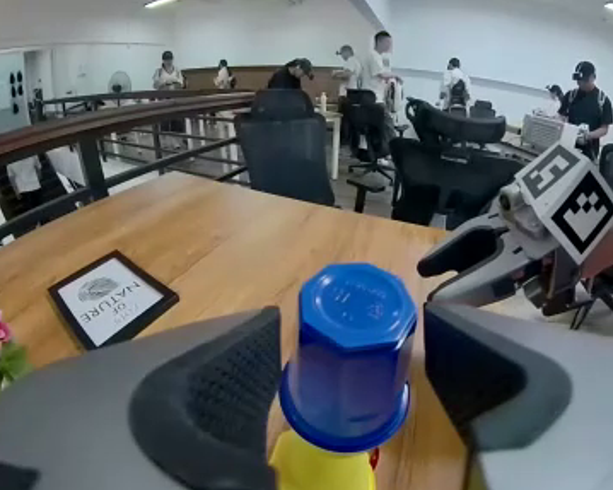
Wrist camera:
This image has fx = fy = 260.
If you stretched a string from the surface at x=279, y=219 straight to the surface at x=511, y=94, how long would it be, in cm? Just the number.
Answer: 479.5
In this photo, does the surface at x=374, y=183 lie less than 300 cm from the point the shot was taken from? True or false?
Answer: True
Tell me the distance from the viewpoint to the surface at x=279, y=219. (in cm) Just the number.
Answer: 61.4
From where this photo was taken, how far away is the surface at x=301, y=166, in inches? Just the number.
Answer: 51.6
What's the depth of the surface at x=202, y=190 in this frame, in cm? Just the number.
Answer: 74.3
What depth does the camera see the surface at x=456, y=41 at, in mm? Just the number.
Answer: 2879
